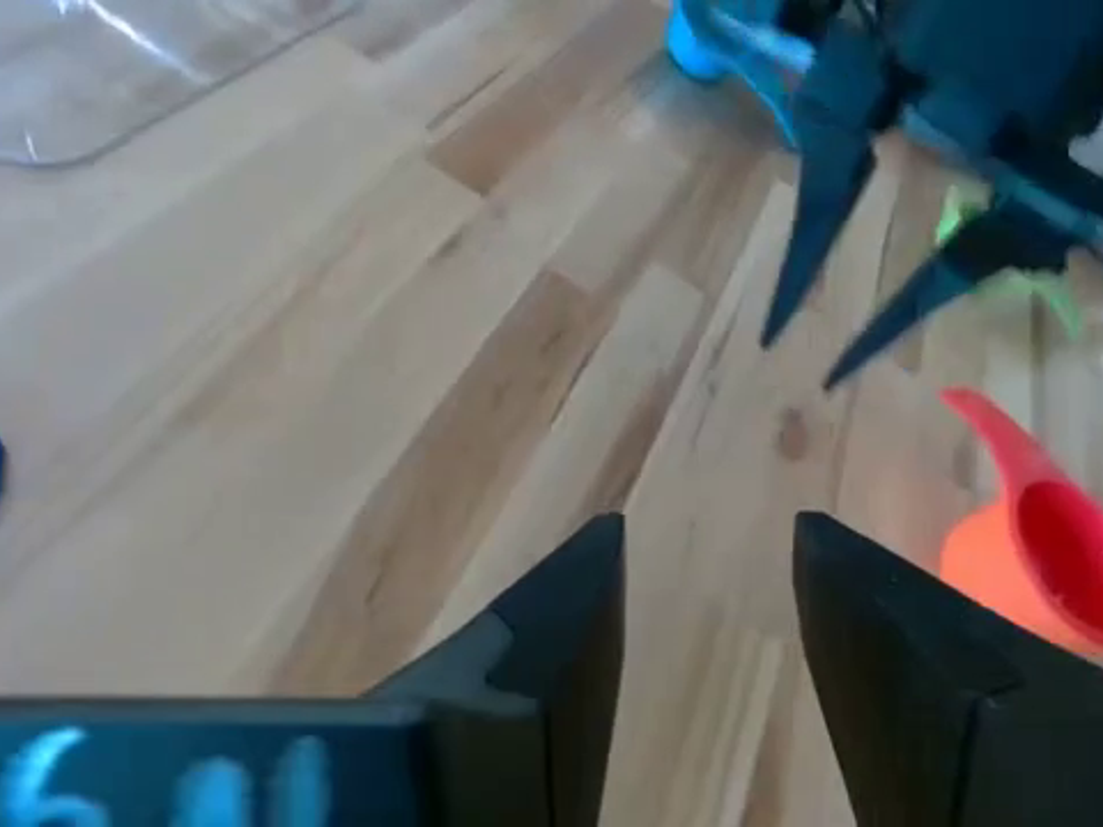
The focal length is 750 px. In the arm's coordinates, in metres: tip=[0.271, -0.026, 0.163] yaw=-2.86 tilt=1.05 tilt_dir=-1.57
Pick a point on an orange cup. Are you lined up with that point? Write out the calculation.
Orange cup: pixel (1062, 536)
Going straight down, the gripper lands at: (447, 774)
Error right in the picture ≈ 0.282 m
Error up in the picture ≈ 0.126 m
Picture right, in the arm's axes = (cos(yaw), sin(yaw)) = (cos(-2.86), sin(-2.86)) = (-0.961, -0.278)
Picture up, in the arm's axes = (-sin(yaw), cos(yaw)) = (0.278, -0.961)
Move = error right × picture right + error up × picture up = 0.282 × (-0.961, -0.278) + 0.126 × (0.278, -0.961) = (-0.236, -0.199) m
Goal = tip + move = (0.271, -0.026) + (-0.236, -0.199) = (0.035, -0.225) m
Length of the move = √((-0.236)² + (-0.199)²) = 0.309 m
Lined up (within 0.02 m)? 0.309 ≥ 0.02, so no
